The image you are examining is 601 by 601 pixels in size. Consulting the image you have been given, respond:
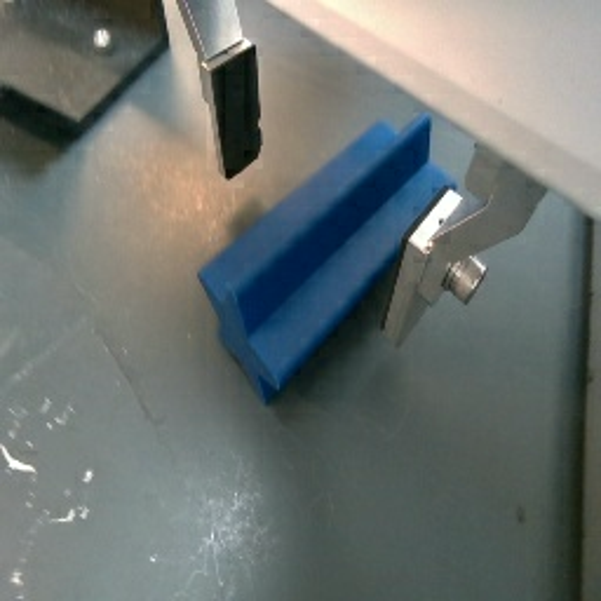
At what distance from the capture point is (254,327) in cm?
11.7

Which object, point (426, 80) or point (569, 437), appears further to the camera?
point (569, 437)

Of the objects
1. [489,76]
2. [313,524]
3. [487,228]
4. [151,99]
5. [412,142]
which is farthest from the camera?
[151,99]

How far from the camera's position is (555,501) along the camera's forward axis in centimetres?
12.7

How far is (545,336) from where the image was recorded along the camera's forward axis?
0.15 meters

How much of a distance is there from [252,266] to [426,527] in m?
0.09

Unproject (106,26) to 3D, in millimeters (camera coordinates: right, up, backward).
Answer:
(-116, 128, -225)

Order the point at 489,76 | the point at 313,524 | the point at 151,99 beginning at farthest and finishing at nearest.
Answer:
the point at 151,99 → the point at 313,524 → the point at 489,76

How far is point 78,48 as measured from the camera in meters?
0.21

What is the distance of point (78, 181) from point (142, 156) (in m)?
0.03

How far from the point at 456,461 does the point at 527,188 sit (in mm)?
80

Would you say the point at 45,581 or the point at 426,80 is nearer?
the point at 426,80

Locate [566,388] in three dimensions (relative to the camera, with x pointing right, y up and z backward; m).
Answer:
(0.109, -0.026, -0.145)

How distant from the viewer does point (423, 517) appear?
123 millimetres

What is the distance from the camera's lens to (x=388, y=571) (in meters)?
0.12

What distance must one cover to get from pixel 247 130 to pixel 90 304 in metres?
0.09

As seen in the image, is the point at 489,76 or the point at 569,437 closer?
the point at 489,76

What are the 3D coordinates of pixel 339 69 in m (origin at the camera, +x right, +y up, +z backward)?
(0.029, 0.110, -0.231)

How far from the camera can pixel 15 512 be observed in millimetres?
118

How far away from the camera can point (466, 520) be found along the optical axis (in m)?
0.12

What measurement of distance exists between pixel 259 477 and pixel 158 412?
41mm

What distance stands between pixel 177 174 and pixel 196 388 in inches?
3.50

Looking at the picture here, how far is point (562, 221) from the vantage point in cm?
18.4
